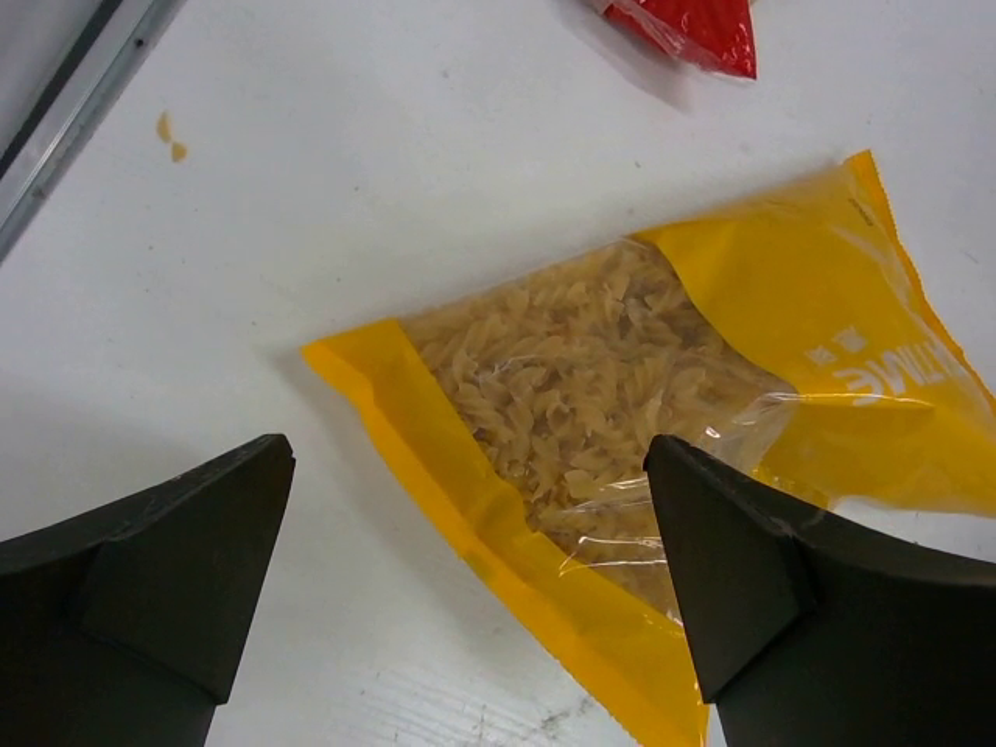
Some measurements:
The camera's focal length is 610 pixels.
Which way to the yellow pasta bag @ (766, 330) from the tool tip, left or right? right
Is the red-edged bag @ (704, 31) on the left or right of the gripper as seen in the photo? right
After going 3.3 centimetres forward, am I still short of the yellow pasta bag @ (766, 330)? yes
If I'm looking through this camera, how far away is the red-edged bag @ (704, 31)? 26.5 centimetres
